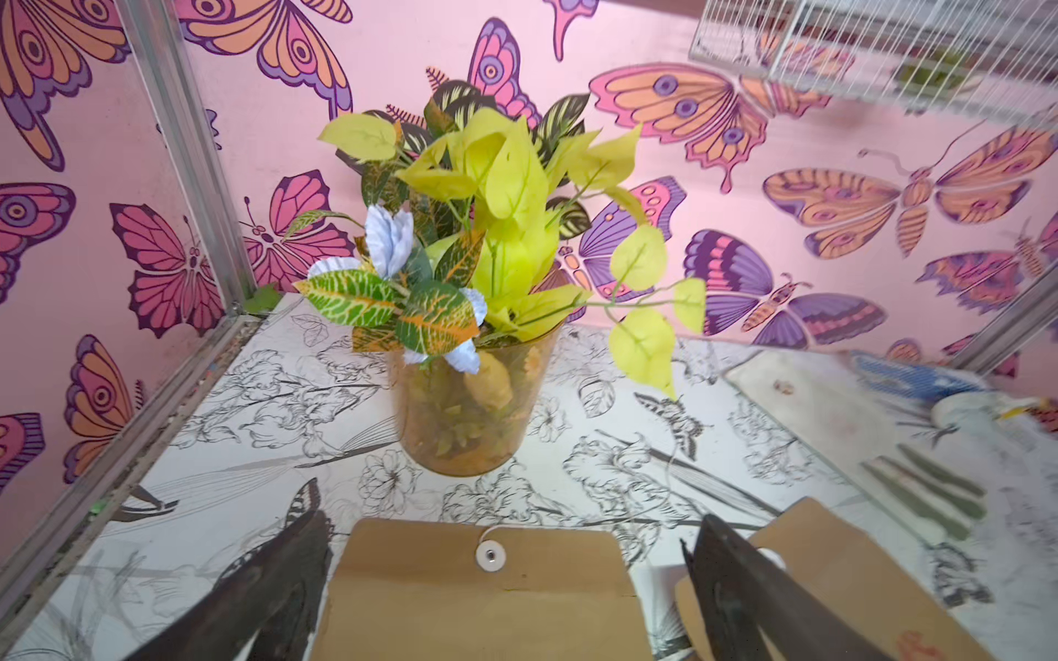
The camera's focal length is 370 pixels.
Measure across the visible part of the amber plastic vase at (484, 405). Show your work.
Actual size ≈ 12.4 cm
Opposite edges: (397, 419), (536, 398)
Apparent size = sqrt((536 - 397)^2 + (419 - 398)^2) = 141 px
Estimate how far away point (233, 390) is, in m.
0.387
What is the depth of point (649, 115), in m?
0.426
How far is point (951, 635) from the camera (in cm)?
31.2
